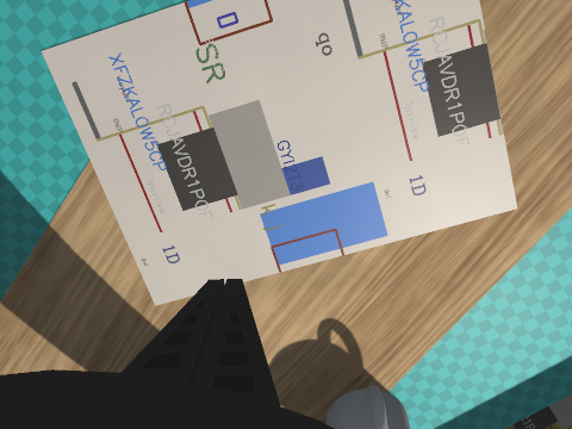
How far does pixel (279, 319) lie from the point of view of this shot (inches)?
Roughly 17.2 in.
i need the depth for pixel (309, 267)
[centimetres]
It's roughly 42.1 cm from the lens.
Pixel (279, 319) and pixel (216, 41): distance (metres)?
Looks like 0.223 m.
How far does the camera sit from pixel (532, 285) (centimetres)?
It's 41.7 cm away.
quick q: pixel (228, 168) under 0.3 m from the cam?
No.
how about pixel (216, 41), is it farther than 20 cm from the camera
Yes.
